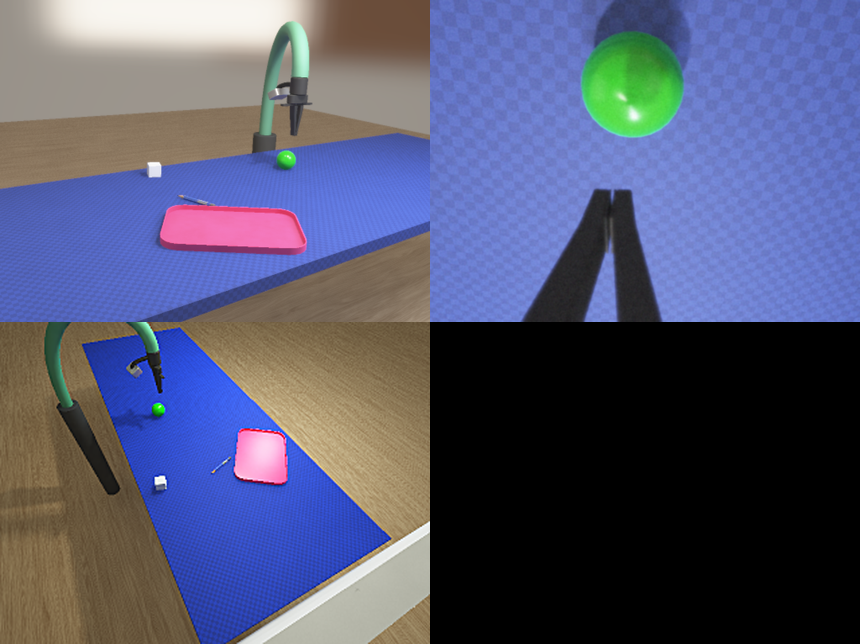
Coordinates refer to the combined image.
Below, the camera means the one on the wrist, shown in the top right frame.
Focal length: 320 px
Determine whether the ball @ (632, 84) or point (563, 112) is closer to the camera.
The ball @ (632, 84).
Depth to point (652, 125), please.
16.7 cm.
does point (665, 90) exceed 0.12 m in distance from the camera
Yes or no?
Yes.
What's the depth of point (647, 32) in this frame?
19.2 cm.
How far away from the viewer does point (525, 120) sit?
22.2 cm.
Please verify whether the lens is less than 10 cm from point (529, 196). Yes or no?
No.
